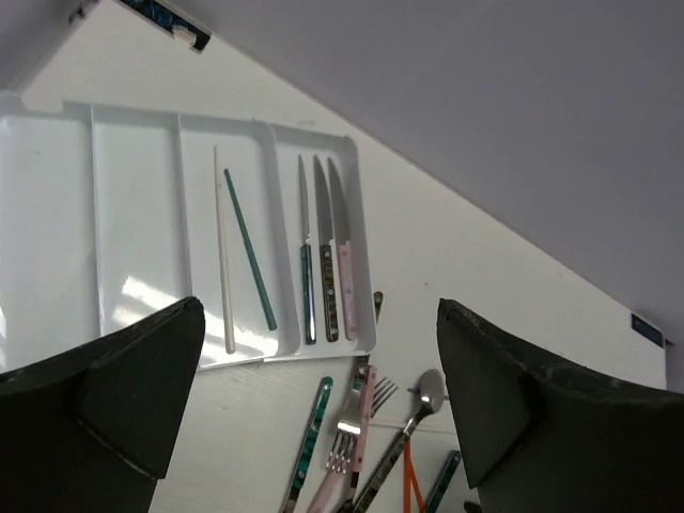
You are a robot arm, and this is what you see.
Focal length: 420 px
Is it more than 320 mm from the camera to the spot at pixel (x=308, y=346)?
yes
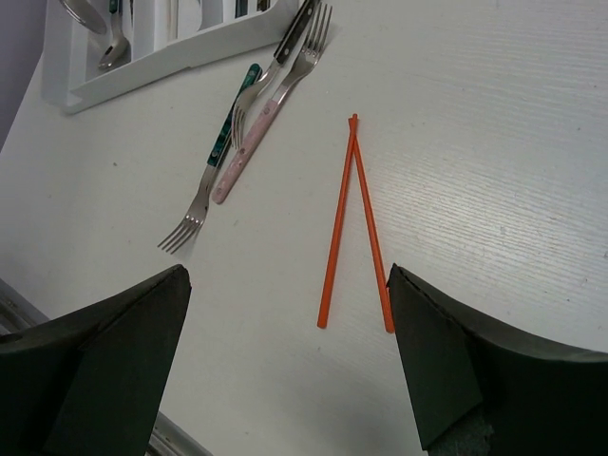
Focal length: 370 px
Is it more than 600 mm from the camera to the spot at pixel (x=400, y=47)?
no
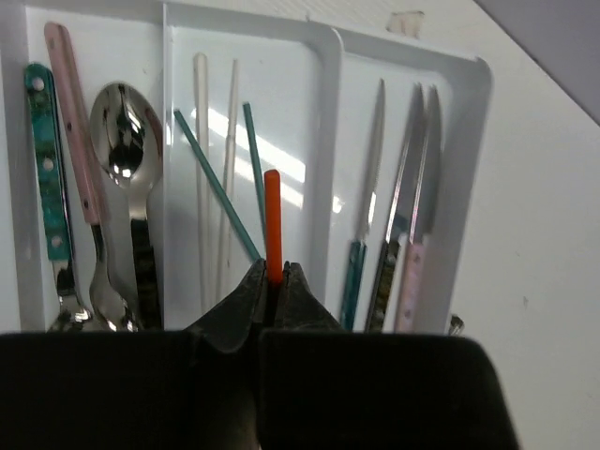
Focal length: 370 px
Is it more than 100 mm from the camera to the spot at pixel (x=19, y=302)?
yes
